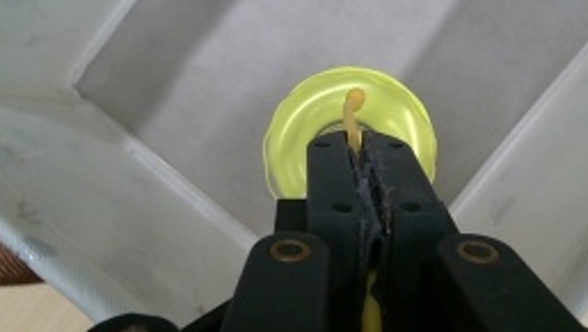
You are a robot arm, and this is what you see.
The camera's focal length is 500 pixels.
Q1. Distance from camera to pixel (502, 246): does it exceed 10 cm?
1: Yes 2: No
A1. 2

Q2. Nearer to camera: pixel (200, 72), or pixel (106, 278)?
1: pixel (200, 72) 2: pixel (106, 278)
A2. 2

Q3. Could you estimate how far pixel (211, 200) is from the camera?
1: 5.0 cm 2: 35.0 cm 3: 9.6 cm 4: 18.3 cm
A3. 2

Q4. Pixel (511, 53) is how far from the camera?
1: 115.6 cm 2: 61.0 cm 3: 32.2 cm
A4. 3

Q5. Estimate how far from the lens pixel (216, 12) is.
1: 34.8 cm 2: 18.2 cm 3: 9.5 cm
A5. 1

